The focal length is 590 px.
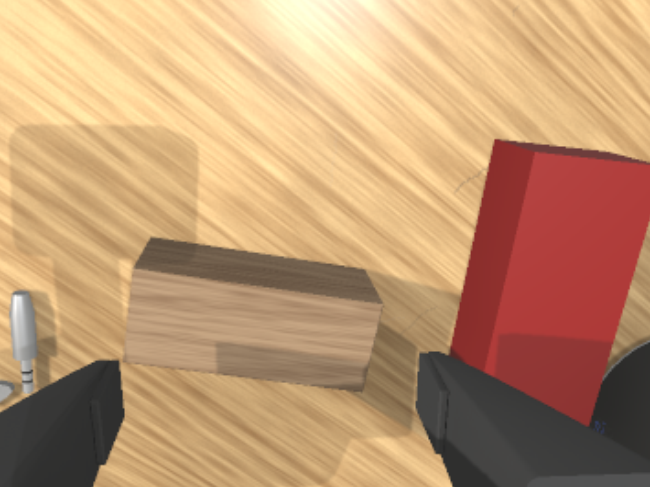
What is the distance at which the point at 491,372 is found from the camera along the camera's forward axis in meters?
0.190

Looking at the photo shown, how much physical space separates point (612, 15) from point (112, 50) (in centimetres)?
15.5

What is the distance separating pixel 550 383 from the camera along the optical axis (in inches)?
7.63

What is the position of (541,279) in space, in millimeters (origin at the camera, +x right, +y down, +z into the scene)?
(65, 11, 182)

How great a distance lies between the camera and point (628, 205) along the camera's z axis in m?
0.178

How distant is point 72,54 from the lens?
0.174m

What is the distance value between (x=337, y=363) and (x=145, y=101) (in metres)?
0.100

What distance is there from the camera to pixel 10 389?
200mm

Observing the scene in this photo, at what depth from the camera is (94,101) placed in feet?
0.587

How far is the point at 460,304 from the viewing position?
0.213 m

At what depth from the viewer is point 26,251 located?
0.624 feet

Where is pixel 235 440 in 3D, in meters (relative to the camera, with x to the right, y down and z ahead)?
(-0.034, 0.074, 0.220)
